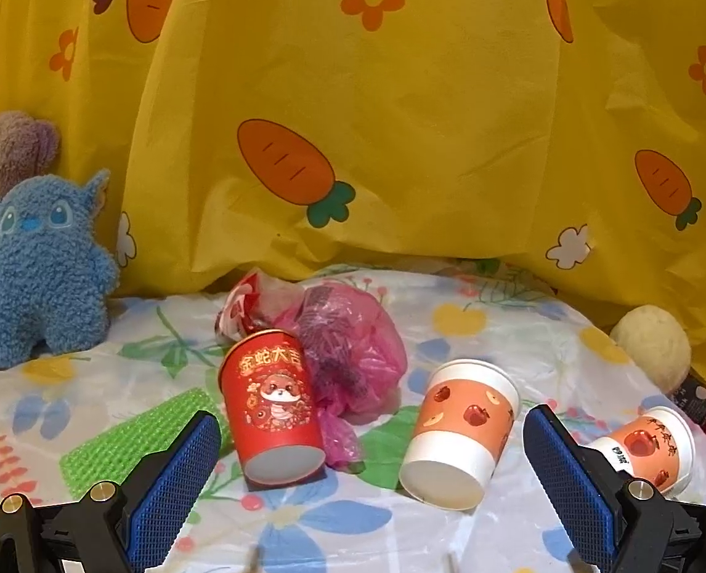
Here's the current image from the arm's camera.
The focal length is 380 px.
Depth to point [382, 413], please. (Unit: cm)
28.3
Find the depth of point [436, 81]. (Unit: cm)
33.8
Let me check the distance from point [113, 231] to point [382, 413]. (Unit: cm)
36.2
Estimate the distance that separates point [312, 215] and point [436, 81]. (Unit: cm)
21.9
